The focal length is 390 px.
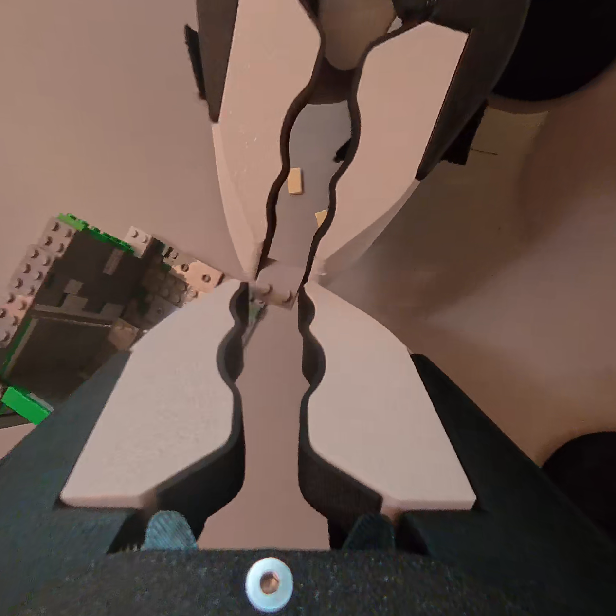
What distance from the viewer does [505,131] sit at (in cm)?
24.2

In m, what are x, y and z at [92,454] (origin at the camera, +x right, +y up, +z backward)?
(-0.038, -0.026, -0.065)

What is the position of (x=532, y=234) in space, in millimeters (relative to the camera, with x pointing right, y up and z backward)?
(123, 41, -233)

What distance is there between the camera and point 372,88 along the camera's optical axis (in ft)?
0.40

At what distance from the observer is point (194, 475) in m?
0.06

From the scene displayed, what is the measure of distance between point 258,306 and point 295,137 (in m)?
0.11

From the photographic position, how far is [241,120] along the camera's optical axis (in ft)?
0.41

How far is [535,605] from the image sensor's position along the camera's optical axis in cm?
5.3

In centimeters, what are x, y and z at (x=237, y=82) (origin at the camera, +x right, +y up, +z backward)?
(-2.3, 7.0, -12.2)

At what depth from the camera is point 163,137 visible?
0.26 metres

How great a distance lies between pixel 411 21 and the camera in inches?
4.83

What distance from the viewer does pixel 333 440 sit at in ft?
0.24

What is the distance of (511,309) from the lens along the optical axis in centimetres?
22.9

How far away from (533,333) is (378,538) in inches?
7.97

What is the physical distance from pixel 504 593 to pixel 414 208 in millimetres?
214

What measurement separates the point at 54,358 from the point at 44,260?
6.2 cm

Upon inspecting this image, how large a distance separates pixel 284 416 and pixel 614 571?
16.6 cm
